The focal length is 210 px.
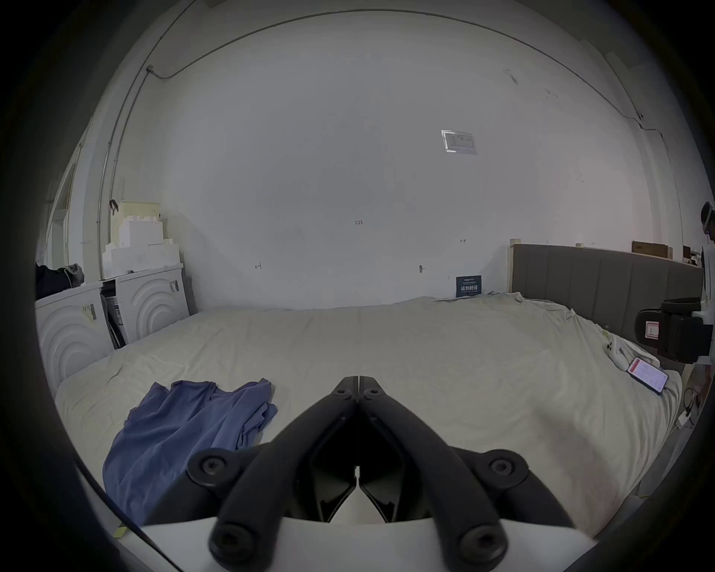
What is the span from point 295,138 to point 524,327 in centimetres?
151.1

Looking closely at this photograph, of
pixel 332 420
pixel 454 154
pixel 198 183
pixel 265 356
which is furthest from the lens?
pixel 198 183

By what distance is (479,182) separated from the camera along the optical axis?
105.6 cm

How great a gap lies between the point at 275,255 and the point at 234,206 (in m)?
0.445

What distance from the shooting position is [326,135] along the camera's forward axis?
1.042 m

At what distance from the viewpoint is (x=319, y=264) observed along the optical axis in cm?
119.4

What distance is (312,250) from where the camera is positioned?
3.876ft

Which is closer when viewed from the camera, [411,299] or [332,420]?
[332,420]

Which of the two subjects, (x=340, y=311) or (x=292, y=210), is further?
(x=292, y=210)

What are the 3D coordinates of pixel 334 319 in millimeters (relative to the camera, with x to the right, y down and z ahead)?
(-105, 146, 923)

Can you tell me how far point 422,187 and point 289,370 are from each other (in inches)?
44.12

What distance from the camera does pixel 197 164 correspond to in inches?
42.72

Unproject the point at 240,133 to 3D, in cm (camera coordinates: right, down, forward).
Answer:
(-80.3, -104.3, 103.9)

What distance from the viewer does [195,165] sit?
3.562 ft

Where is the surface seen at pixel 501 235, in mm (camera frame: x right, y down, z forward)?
(900, -320, 1109)

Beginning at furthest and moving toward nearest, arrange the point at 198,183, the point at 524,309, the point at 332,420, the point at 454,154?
the point at 198,183 → the point at 454,154 → the point at 524,309 → the point at 332,420

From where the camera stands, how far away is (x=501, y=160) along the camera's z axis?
100.9cm

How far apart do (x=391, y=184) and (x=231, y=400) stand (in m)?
1.190

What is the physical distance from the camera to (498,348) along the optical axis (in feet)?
1.695

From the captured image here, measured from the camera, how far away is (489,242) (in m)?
1.122

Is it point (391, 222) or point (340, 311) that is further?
point (391, 222)

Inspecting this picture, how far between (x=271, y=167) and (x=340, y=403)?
54.35 inches

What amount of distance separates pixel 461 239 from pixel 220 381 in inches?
51.33
